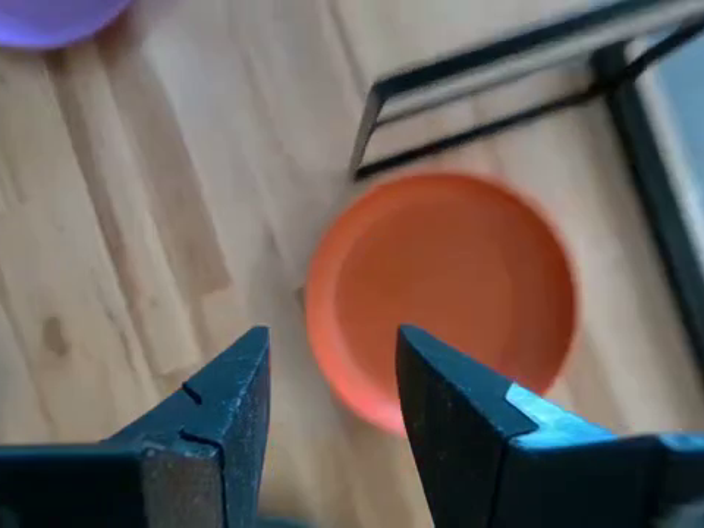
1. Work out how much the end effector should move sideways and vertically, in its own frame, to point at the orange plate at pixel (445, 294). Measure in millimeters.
right 108, then down 95
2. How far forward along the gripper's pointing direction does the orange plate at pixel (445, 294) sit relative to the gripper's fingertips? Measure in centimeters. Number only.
24.2
